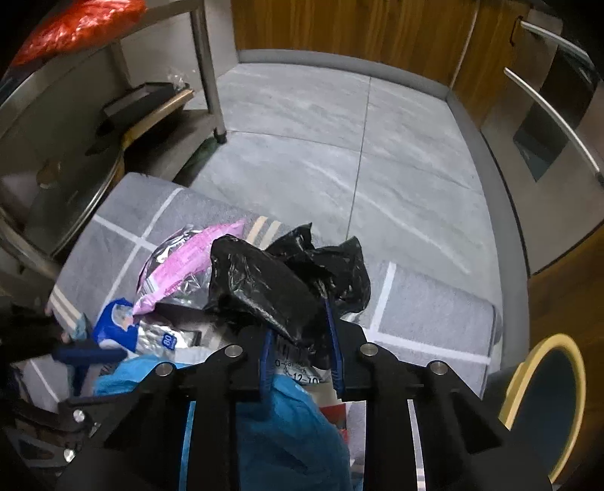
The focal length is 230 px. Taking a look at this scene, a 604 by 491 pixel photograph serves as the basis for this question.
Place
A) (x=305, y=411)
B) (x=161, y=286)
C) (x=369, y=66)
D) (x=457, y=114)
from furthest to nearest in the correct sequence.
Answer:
(x=369, y=66)
(x=457, y=114)
(x=161, y=286)
(x=305, y=411)

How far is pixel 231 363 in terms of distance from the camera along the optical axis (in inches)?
2.73

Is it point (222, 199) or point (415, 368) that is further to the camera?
point (222, 199)

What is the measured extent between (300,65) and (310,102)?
0.520 meters

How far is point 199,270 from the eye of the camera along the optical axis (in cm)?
15.6

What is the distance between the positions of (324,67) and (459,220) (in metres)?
1.057

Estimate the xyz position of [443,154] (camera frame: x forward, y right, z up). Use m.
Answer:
(0.653, 0.491, 0.333)

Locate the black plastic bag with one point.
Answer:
(279,287)

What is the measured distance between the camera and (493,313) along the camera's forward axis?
177mm

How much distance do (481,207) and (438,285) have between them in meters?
0.573

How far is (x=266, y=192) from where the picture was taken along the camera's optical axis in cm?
53.5

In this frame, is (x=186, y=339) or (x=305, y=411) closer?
(x=305, y=411)

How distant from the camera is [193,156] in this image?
0.596m

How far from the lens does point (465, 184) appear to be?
1.934ft

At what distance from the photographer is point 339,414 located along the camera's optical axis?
12.7cm

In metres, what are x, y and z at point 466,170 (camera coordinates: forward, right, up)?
(0.626, 0.567, 0.276)

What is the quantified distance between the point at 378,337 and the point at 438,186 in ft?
1.896

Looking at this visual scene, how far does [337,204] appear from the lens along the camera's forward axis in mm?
524
